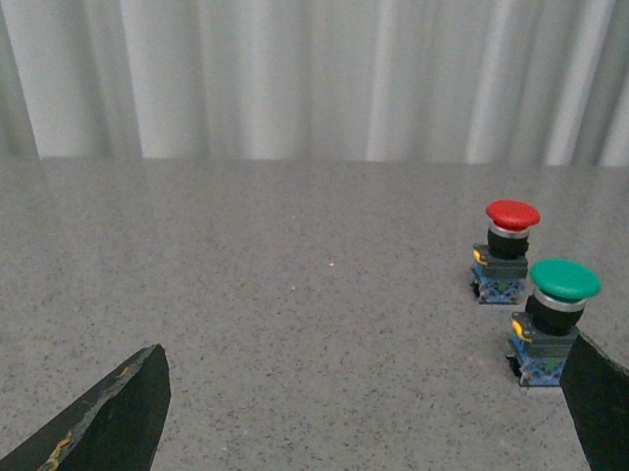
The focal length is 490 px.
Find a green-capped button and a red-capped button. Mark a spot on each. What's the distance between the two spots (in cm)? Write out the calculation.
Green-capped button: at (561, 278), depth ≈ 27.3 cm
Red-capped button: at (515, 216), depth ≈ 34.7 cm
Difference in the image plane ≈ 4.1 cm
Depth difference = 34.7 - 27.3 = 7.4 cm
Distance = √(difference in the image plane² + depth difference²) = √(4.1² + 7.4²) = 8.5 cm
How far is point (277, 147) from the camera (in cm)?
67.7
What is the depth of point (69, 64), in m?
0.634
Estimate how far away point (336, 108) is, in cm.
66.1
